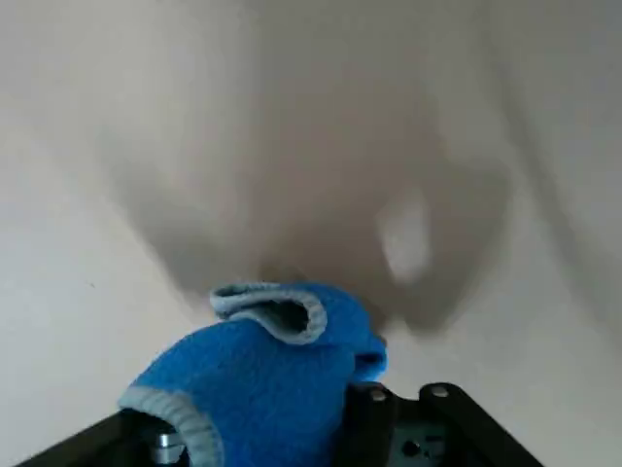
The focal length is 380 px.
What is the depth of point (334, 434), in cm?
9.9
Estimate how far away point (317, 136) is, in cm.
12.3
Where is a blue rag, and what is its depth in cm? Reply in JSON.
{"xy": [249, 389], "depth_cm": 9.5}
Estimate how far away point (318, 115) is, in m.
0.12
